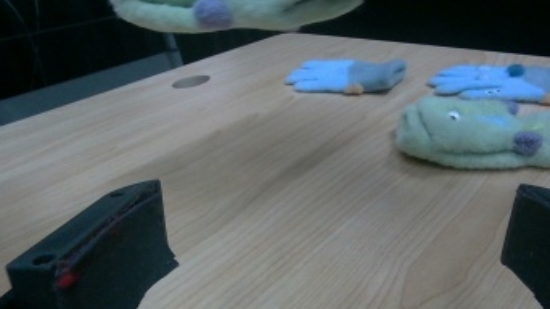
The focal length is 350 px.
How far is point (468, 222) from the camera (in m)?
0.185
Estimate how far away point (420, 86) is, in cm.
35.2
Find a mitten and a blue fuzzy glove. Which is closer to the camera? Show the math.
Mitten: pixel (463, 134), depth ≈ 21.9 cm
Blue fuzzy glove: pixel (348, 76), depth ≈ 36.6 cm
Comparison: 21.9 < 36.6
Closer to the camera: mitten
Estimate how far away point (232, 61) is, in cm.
51.2
